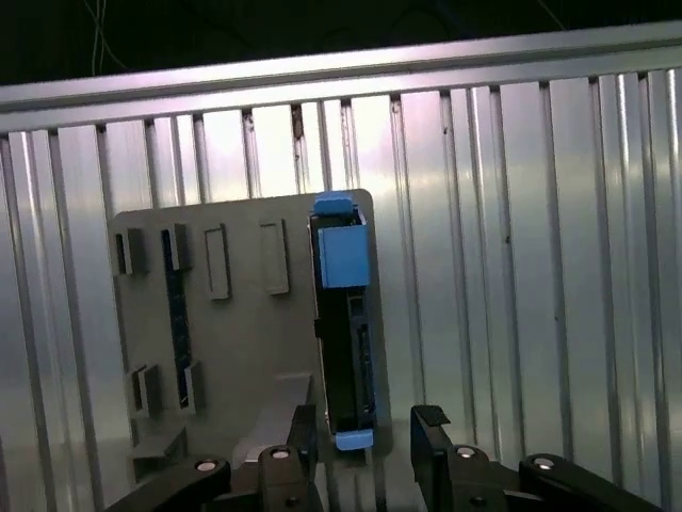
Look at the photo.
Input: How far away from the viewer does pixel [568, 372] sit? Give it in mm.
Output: 349 mm
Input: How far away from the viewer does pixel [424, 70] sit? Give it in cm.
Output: 34.6 cm
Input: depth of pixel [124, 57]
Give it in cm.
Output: 117.3 cm
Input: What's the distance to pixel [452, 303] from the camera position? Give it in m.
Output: 0.347 m
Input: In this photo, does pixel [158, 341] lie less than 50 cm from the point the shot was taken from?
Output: yes
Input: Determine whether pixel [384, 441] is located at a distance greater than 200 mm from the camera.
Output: yes
